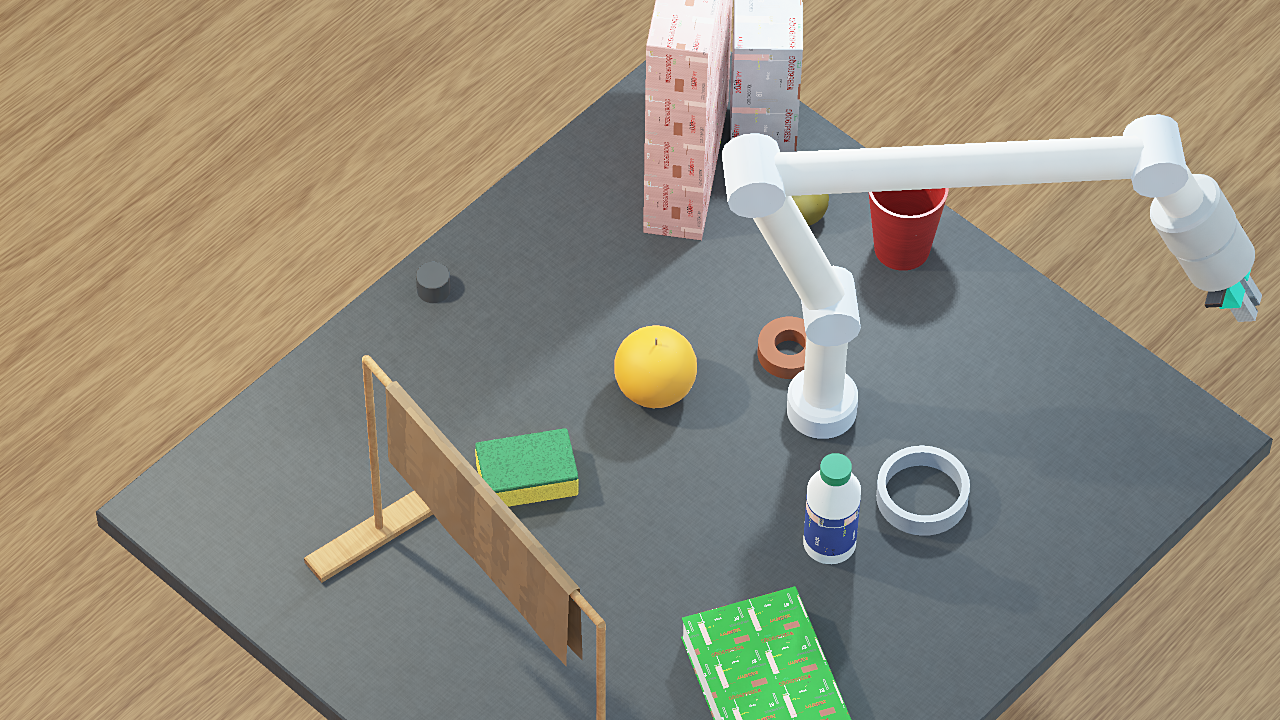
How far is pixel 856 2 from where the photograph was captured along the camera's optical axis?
17.654ft

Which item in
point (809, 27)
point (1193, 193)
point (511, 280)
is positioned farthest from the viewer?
point (809, 27)

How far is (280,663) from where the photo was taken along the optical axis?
158.43 inches

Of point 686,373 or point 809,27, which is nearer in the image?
point 686,373

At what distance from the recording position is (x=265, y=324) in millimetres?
5072

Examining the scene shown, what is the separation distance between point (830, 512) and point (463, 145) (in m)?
1.348

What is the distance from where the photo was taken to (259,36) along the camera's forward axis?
533.9 centimetres

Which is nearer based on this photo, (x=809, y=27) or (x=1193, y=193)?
(x=1193, y=193)

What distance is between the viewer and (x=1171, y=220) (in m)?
3.998

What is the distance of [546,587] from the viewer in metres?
3.755

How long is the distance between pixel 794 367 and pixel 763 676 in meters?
0.378

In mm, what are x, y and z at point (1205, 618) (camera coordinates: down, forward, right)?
(301, 4837, 659)

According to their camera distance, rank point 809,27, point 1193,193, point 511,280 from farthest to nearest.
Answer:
point 809,27, point 511,280, point 1193,193

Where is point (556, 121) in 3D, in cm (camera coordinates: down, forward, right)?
(-30.2, 526.1, -10.6)

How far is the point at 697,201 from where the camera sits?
4.276 meters

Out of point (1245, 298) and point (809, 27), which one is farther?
point (809, 27)

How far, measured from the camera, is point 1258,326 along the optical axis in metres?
5.083

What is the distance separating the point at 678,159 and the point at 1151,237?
1112 mm

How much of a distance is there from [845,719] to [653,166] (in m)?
0.638

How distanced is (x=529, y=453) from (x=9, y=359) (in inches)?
44.27

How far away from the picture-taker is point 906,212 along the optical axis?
4.321 m

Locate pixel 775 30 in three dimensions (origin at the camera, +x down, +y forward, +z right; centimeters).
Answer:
(-33.7, 425.0, 13.9)

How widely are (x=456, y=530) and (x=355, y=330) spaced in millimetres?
442
